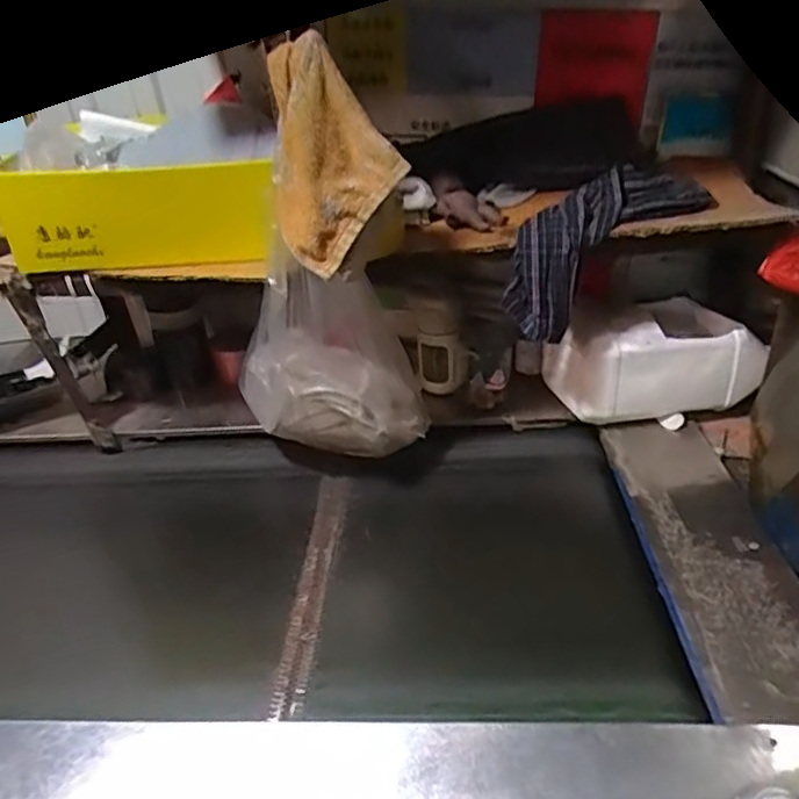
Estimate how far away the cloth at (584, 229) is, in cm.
81.8
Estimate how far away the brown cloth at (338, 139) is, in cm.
67.3
